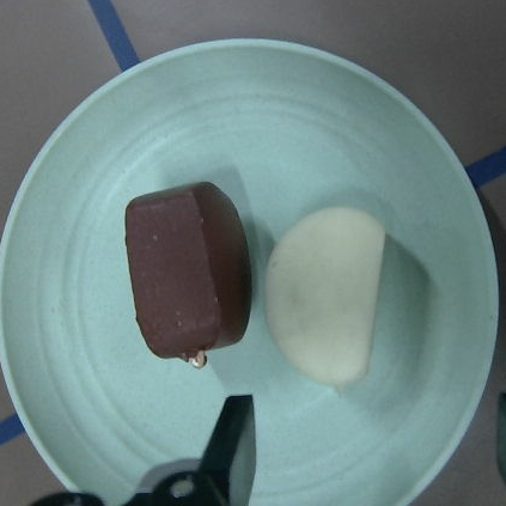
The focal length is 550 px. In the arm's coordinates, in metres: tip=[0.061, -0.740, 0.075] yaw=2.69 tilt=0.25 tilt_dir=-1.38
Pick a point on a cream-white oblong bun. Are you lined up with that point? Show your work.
Cream-white oblong bun: pixel (323, 269)
Spot straight below the gripper: (385, 380)
Offset right in the picture ≈ -0.019 m
Offset up in the picture ≈ 0.043 m
Picture right, in the arm's axes = (cos(yaw), sin(yaw)) = (cos(2.69), sin(2.69)) = (-0.900, 0.436)
Picture up, in the arm's axes = (-sin(yaw), cos(yaw)) = (-0.436, -0.900)
Move = offset right × picture right + offset up × picture up = -0.019 × (-0.900, 0.436) + 0.043 × (-0.436, -0.900) = (-0.002, -0.047) m
New position = tip + move = (0.061, -0.740) + (-0.002, -0.047) = (0.059, -0.787) m
Length of the move = √((-0.002)² + (-0.047)²) = 0.047 m
Lined up (within 0.02 m)? 0.047 ≥ 0.02, so no
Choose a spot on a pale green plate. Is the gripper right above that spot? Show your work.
Pale green plate: pixel (288, 126)
Spot straight below the gripper: (385, 380)
Offset right in the picture ≈ -0.038 m
Offset up in the picture ≈ 0.104 m
Picture right, in the arm's axes = (cos(yaw), sin(yaw)) = (cos(2.69), sin(2.69)) = (-0.900, 0.436)
Picture up, in the arm's axes = (-sin(yaw), cos(yaw)) = (-0.436, -0.900)
Move = offset right × picture right + offset up × picture up = -0.038 × (-0.900, 0.436) + 0.104 × (-0.436, -0.900) = (-0.011, -0.110) m
New position = tip + move = (0.061, -0.740) + (-0.011, -0.110) = (0.050, -0.850) m
Length of the move = √((-0.011)² + (-0.110)²) = 0.111 m
Lined up (within 0.02 m)? 0.111 ≥ 0.02, so no
